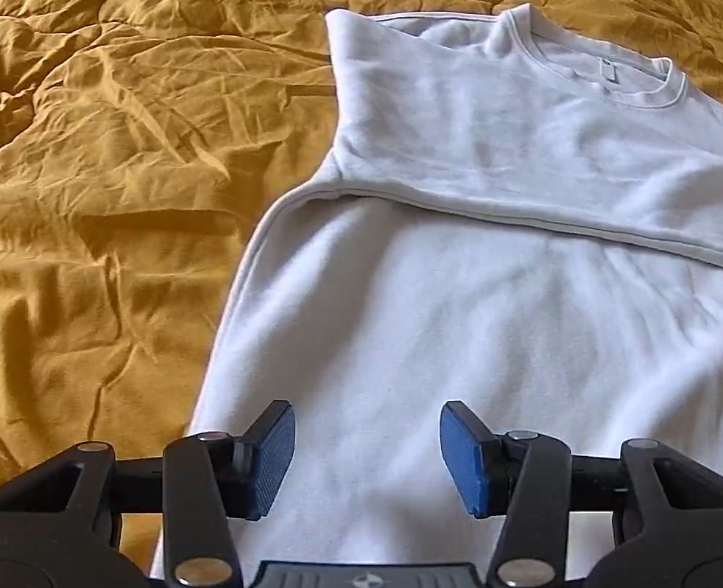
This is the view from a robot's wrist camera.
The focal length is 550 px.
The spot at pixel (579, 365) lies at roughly 23.2 cm from the camera.
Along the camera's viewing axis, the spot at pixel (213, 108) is 31.5 cm out.
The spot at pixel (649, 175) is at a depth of 35.0 cm.
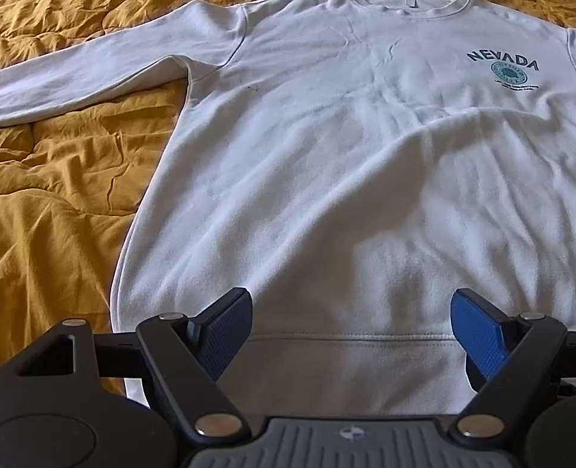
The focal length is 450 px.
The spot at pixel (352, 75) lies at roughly 45.4 cm from the camera.
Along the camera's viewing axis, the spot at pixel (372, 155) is 35.3 cm out.
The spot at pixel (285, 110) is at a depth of 40.8 cm.
